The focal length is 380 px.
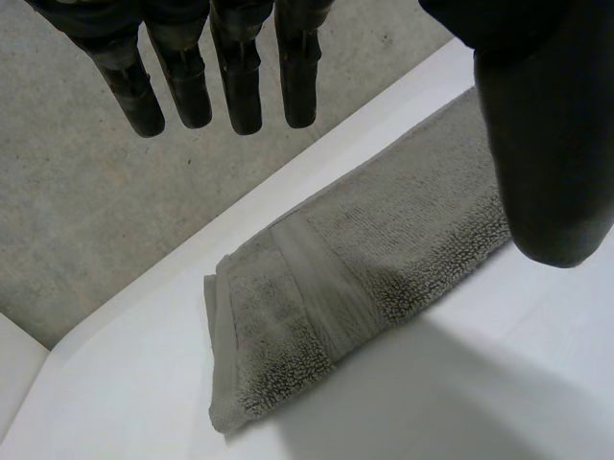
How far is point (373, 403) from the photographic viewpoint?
0.549 ft

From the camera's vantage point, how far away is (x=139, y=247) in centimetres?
61.6

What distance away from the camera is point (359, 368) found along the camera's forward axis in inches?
7.39

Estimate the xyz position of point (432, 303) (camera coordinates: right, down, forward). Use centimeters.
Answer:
(6.6, 3.7, 19.9)

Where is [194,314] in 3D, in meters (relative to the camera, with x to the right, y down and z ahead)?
(-0.111, 0.080, 0.366)

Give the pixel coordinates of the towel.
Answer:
(384, 260)

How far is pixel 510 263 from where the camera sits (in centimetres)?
19.3

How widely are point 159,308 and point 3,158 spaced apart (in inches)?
13.07

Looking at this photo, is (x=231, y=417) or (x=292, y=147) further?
(x=292, y=147)

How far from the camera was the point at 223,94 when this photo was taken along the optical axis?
61.0cm

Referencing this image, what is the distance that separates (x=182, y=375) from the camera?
11.29 inches

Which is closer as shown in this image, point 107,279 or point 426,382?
point 426,382

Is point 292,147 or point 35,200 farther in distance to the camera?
point 292,147

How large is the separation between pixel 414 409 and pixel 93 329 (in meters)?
0.513

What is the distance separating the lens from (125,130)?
57.2cm

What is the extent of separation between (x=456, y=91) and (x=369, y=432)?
0.425 m

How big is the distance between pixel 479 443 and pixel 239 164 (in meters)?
0.577

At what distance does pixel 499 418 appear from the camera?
5.29 inches
